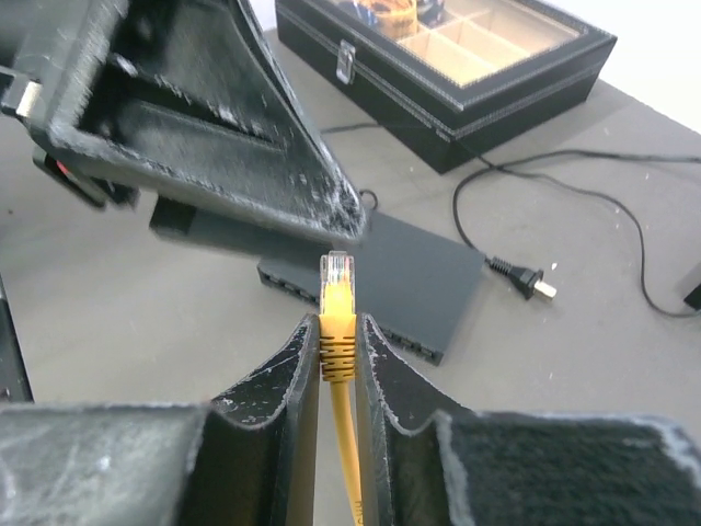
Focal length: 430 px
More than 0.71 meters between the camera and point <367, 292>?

No.

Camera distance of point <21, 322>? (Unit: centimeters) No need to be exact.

About 33 centimeters.

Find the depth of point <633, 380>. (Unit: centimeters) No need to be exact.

About 32 centimeters.

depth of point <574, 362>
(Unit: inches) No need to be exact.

About 13 inches.

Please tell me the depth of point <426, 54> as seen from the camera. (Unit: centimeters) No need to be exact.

About 53 centimeters.

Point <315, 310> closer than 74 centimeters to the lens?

Yes.

